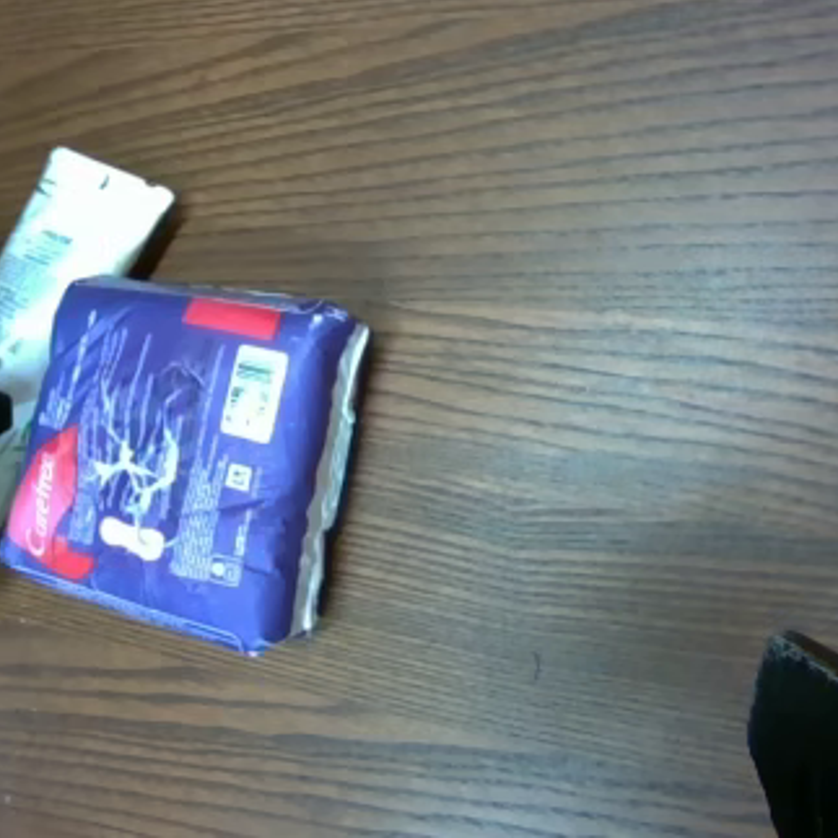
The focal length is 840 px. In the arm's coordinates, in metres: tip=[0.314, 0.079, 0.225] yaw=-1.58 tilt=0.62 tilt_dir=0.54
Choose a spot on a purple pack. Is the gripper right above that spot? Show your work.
Purple pack: pixel (172, 514)
Going straight down, the gripper lands at: (563, 516)
Error right in the image ~ -0.131 m
Error up in the image ~ 0.000 m
Image right, in the arm's axes = (cos(yaw), sin(yaw)) = (cos(-1.58), sin(-1.58)) = (-0.009, -1.000)
Image up, in the arm's axes = (-sin(yaw), cos(yaw)) = (1.000, -0.009)
Move = error right * image right + error up * image up = -0.131 * (-0.009, -1.000) + 0.000 * (1.000, -0.009) = (0.001, 0.131) m
New position = tip + move = (0.314, 0.079) + (0.001, 0.131) = (0.315, 0.210) m
Length of the move = sqrt(0.001**2 + 0.131**2) = 0.131 m
Lined up (within 0.02 m)? 0.131 >= 0.02, so no
